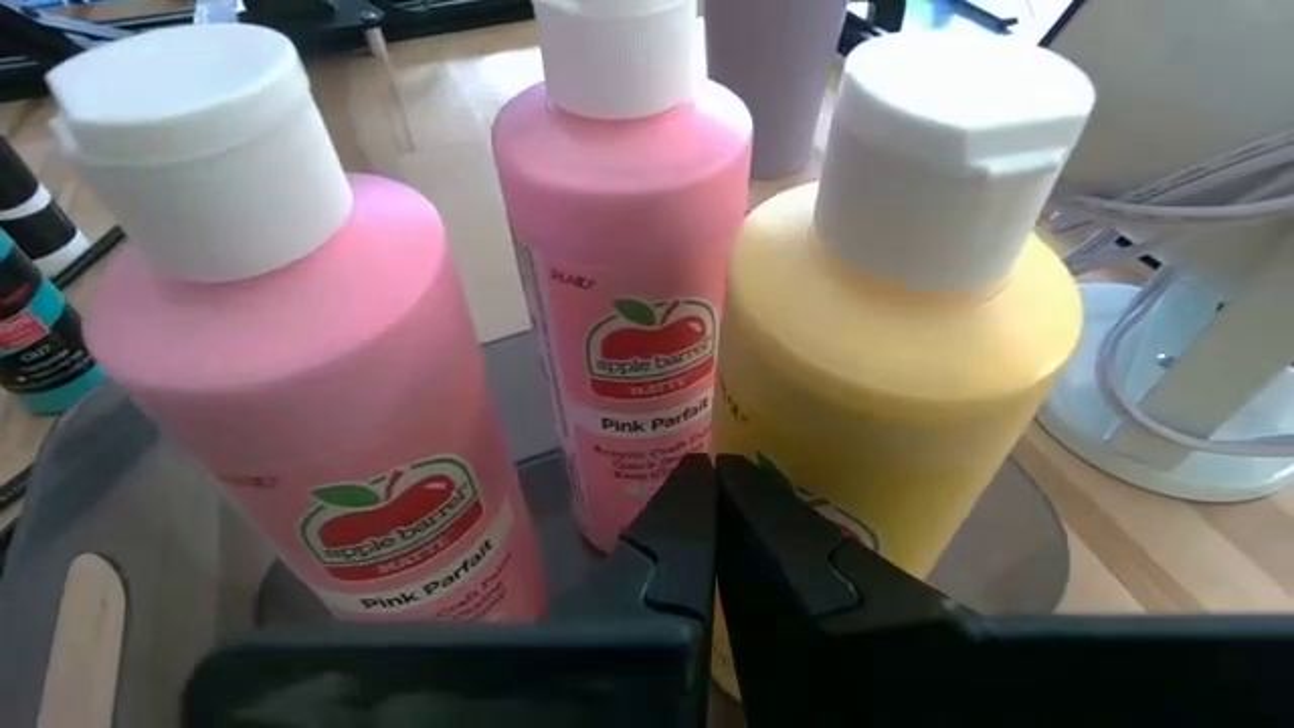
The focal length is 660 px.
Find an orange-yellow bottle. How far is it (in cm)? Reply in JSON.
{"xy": [904, 310], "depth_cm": 7.7}
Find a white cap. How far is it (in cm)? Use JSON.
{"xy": [191, 132], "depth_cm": 7.1}
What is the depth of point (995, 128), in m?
0.063
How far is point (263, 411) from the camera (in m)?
0.085
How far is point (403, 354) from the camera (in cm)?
9.3
